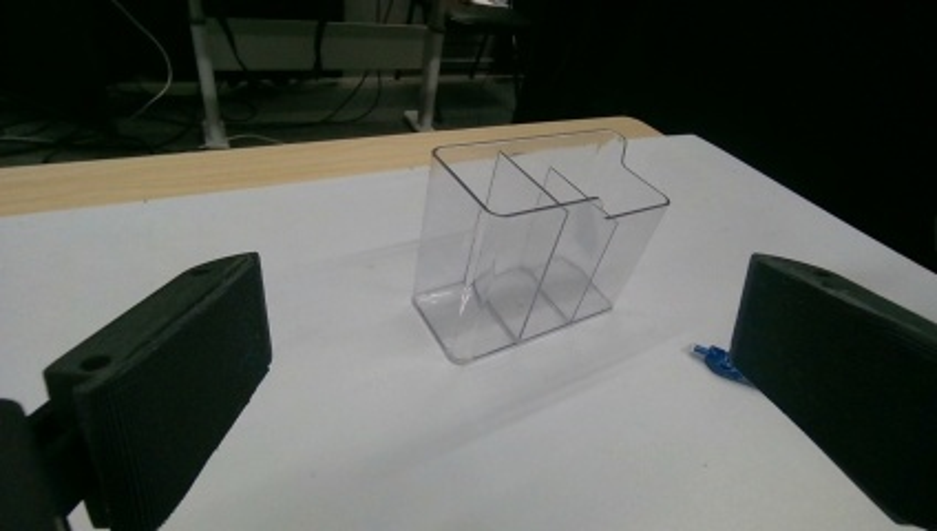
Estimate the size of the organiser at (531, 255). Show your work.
Physical size ~ 13.7 cm
Edge pixels: (416, 259), (653, 232)
Size in the image = sqrt((653 - 416)**2 + (259 - 232)**2) = 239 px
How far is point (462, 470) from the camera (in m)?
0.219
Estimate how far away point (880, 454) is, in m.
0.066
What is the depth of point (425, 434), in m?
0.230
